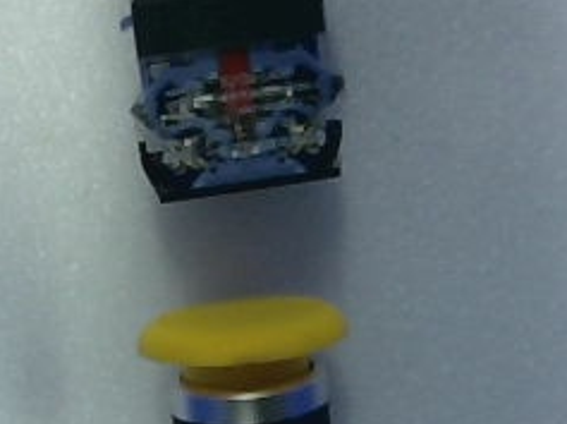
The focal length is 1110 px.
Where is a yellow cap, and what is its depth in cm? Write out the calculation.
Pixel: (238, 334)
Opposite edges: (139, 345), (346, 322)
Size in the image = sqrt((346 - 139)**2 + (345 - 322)**2) = 208 px
Physical size ~ 3.4 cm
Distance from the camera = focal length * physical size / size in the image = 1110 * 3.4 / 208 = 18.1 cm
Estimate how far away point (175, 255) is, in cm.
20.8
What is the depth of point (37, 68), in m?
0.203
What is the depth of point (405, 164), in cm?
20.7
